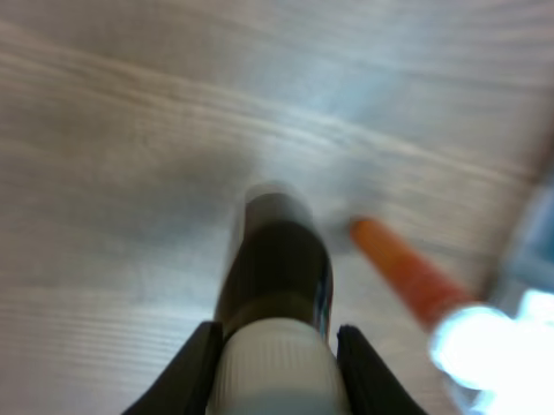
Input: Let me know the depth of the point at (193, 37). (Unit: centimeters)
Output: 22.3cm
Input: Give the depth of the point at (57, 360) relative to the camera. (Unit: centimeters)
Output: 27.8cm
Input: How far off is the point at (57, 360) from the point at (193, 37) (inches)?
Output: 9.9in
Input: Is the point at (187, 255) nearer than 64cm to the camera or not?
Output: Yes
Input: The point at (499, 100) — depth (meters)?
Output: 0.258m
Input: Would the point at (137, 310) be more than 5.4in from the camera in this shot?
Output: Yes
